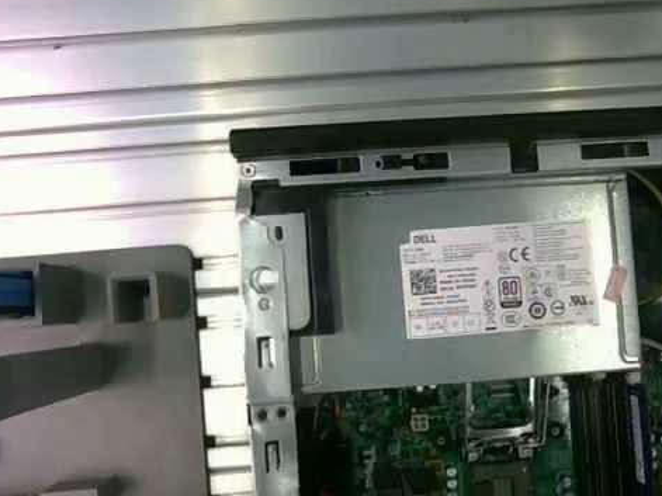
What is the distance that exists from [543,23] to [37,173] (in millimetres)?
366

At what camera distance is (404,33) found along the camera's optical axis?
394 mm

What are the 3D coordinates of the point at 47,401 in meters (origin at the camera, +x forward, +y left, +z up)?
(0.303, 0.152, -0.083)

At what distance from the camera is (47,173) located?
15.50 inches

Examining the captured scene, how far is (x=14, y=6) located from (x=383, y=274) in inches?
13.86

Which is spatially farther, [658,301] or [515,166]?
[658,301]

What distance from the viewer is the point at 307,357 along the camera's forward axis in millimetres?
216

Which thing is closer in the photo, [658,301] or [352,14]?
[658,301]

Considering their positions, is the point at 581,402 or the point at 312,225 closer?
the point at 312,225

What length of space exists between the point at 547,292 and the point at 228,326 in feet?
0.745

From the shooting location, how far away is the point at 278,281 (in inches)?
8.18

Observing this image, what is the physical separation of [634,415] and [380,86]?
27.1 centimetres

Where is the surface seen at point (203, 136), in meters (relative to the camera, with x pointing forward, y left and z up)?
(0.392, 0.087, 0.076)

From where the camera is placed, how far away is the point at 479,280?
0.217 metres

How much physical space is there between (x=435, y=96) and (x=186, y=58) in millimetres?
174

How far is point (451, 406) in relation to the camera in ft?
1.142

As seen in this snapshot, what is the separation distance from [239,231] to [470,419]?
0.218 m

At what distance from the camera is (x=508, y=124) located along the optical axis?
210 millimetres

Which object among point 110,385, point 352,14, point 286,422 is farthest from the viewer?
point 352,14

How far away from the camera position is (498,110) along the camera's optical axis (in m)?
0.387

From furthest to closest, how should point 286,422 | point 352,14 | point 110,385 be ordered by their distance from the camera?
1. point 352,14
2. point 110,385
3. point 286,422

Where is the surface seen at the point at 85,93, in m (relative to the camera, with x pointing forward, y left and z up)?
(0.398, 0.169, 0.106)

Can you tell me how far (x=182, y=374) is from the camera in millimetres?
371
